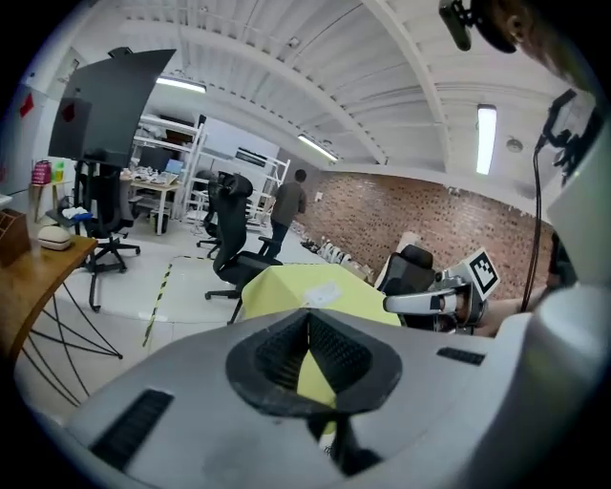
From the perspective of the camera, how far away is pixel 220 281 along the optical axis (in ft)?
4.717

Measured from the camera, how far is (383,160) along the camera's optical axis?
291.6 centimetres

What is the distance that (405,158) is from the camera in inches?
100.53

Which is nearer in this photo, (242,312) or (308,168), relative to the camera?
(242,312)

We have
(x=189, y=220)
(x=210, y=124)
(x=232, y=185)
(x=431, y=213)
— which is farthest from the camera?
(x=210, y=124)

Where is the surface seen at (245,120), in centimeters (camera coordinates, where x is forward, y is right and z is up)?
(272.2, -145.9, 282.6)

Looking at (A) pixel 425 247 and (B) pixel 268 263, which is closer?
(B) pixel 268 263

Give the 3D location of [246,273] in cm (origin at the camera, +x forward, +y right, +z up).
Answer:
(90.2, -39.9, -23.2)

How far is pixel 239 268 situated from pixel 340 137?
11.401 feet

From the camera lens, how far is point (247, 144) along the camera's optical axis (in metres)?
4.684

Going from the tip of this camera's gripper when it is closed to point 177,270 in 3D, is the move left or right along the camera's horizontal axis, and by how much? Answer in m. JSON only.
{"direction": "left", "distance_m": 1.425}

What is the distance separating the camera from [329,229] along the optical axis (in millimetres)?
3991

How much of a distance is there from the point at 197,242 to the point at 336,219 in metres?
3.224

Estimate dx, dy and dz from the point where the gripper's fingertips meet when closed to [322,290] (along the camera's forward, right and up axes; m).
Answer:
(0.485, 0.058, -0.170)

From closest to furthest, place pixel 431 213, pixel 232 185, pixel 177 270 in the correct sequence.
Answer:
pixel 232 185 → pixel 177 270 → pixel 431 213

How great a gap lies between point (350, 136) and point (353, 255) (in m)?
2.710

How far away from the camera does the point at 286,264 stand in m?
2.554

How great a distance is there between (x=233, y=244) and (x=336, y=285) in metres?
0.811

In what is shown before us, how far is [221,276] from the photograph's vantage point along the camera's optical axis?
95.5cm

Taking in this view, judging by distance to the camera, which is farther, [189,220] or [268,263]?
[189,220]

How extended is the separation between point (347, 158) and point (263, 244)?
12.751 feet

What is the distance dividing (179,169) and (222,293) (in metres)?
2.178

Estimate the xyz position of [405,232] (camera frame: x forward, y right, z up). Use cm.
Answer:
(228.4, 175.6, 11.1)

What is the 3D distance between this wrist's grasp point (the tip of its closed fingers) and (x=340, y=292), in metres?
0.595

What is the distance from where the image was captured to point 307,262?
2977mm

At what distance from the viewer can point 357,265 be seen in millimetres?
2877

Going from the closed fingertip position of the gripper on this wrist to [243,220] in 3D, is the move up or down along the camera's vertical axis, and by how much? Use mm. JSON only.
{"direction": "up", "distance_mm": 216}
